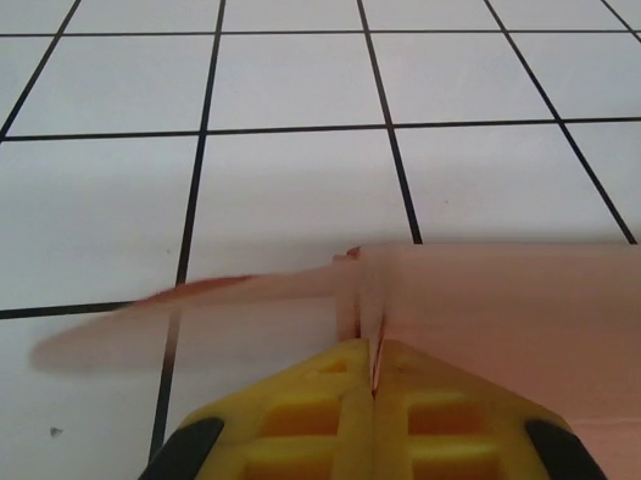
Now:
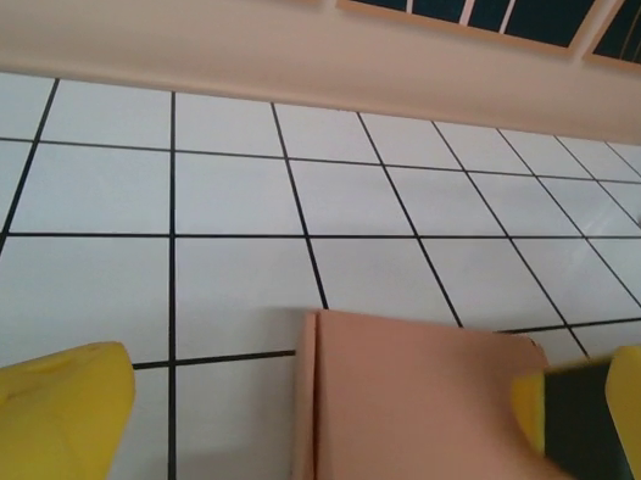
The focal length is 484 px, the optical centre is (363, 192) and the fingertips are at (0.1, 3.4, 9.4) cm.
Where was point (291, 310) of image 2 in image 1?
[359, 226]
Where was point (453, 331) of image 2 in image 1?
[620, 254]
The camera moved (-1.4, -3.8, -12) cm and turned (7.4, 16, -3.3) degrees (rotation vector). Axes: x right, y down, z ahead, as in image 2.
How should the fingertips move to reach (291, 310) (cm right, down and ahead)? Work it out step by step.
Same point in image 1: (359, 226)
Lens distortion: small
With the camera's turn undone = (359, 226) rotated by (-7.4, -16, 3.3) degrees = (214, 289)
Parallax in x = 214 - 291 = -77 px
Pixels from centre = 214 - 363 = -149 px
Depth = (focal length * move right - pixels from centre * move ahead) / parallax = (484 * (-1.4) - (-149) * (-12)) / (-77) = (-677.6 - 1788) / (-77) = -2465.6 / (-77) = 32.0 cm
Right of the camera = (x - centre x) * depth / focal length = (291 - 363) * 32.0 / 484 = -4.8 cm
Down from the camera = (y - centre y) * depth / focal length = (310 - 192) * 32.0 / 484 = 7.8 cm
Offset = (right, down, depth) - fingertips = (-4.8, 7.8, 32.0) - (0.1, 3.4, 9.4) = (-4.9, 4.4, 22.6) cm
Would closing now pinch that exact spot? no
